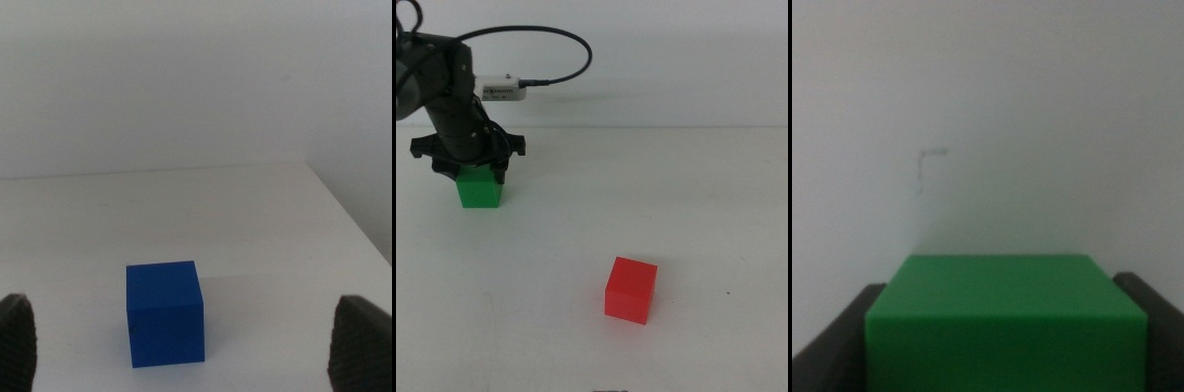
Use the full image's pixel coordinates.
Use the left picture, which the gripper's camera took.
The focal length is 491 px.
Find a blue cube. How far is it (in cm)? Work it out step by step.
Pixel: (164, 311)
Opposite edges: (161, 262), (169, 363)
Span in the image = √((169 − 161)² + (363 − 262)²) = 101 px
Actual span ≈ 6.9 cm
Depth = focal length × actual span / span in the image = 491 × 6.9 / 101 = 33.5 cm
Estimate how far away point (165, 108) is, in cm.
62.5
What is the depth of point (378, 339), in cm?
9.5
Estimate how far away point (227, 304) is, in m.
0.390
